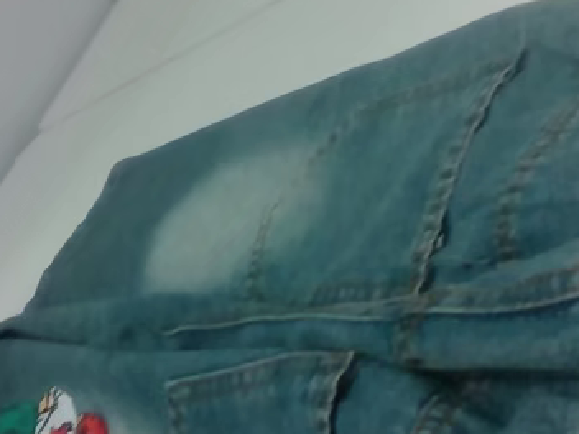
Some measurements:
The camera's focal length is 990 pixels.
depth check: the surface at (28, 171) vs the surface at (267, 130), which is farther

The surface at (28, 171)

If I'm looking through this camera, how far away is the surface at (545, 242)?

324 millimetres

The surface at (416, 79) vs the surface at (231, 35): is the first one farther from the camera?

Nope

What is the depth value of the surface at (476, 15)?

462 millimetres

What distance is the surface at (91, 265) from the camera at?

641 millimetres

What's the as-the-crow-flies distance from the surface at (545, 242) to the surface at (267, 130)?

255 millimetres

The surface at (28, 171) and the surface at (476, 15): distance?

574 millimetres

